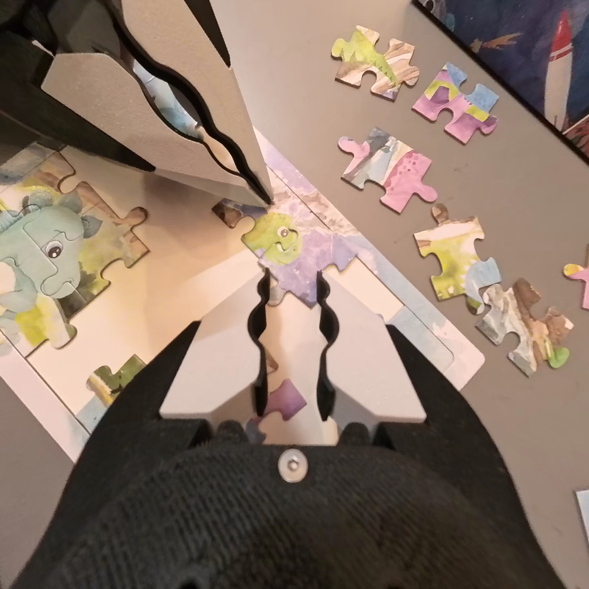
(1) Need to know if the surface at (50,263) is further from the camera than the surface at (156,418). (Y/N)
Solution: Y
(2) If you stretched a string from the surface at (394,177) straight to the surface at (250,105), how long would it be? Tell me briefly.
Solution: distance from the surface at (394,177) to the surface at (250,105) is roughly 112mm
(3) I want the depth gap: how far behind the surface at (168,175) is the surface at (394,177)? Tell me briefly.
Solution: Taking the surface at (168,175) as the reference, the surface at (394,177) is farther away by 49mm.
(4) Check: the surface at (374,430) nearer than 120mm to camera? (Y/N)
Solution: Y
